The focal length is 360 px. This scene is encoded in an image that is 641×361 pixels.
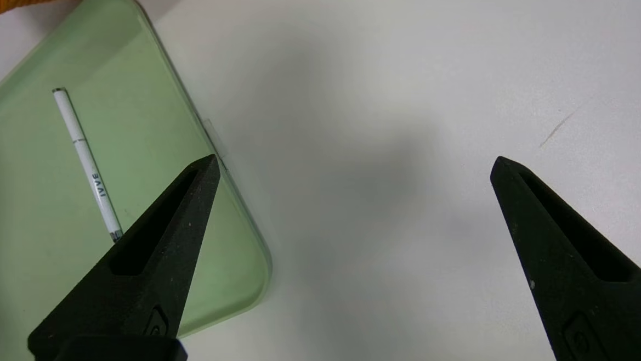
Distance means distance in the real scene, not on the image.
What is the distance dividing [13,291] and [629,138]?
20.72 inches

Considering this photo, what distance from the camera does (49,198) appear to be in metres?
0.327

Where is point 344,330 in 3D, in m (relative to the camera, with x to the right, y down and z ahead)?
(0.017, 0.108, 0.254)

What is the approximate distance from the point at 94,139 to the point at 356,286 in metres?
0.249

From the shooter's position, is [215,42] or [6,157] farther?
[6,157]

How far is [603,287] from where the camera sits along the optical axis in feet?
0.219

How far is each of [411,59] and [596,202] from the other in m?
0.134

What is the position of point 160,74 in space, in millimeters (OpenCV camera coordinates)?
(-123, -81, 274)

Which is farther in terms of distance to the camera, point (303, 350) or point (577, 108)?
point (303, 350)

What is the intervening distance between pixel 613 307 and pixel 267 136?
0.219 m

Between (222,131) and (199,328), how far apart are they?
0.160 meters

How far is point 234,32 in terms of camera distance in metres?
0.253

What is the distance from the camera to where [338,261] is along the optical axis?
0.249m

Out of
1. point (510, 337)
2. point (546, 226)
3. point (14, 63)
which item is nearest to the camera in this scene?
point (546, 226)

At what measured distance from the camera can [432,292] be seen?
232mm

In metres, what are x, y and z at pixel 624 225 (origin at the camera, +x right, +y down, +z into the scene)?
(0.169, 0.025, 0.194)

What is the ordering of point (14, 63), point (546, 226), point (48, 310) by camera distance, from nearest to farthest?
1. point (546, 226)
2. point (14, 63)
3. point (48, 310)

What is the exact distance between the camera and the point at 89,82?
0.970 ft

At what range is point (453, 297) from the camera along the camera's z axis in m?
0.228

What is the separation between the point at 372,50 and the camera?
0.226 meters

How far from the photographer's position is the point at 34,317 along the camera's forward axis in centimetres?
35.5

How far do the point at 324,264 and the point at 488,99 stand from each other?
0.151 meters

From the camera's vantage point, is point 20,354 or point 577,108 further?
point 20,354
